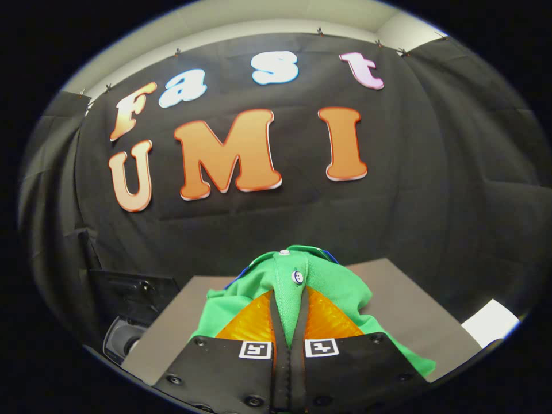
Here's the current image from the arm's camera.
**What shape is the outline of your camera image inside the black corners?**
It is rounded, like a wide oval cut off at the edges.

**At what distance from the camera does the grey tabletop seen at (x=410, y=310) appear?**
Approximately 14.3cm.

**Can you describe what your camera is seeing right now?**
A gripper with two orange-padded fingers is holding a piece of green fabric over a grey surface, in front of a black curtain with the letters 'Fast UMI' on it.

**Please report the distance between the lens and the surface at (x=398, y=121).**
Approximately 58.4cm.

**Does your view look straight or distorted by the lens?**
Distorted, with a strong fisheye curve.

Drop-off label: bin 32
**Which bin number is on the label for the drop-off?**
The label says bin 32.

